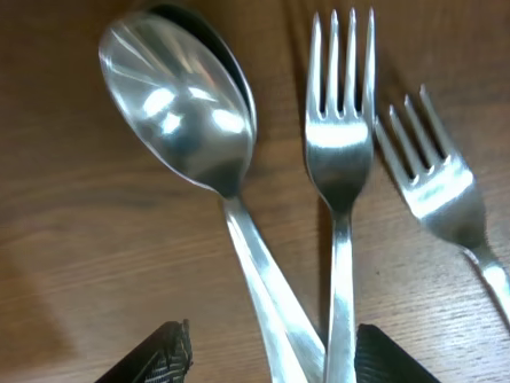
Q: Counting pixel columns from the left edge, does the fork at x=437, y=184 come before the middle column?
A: no
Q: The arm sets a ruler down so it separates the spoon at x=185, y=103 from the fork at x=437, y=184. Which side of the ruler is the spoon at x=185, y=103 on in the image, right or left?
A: left
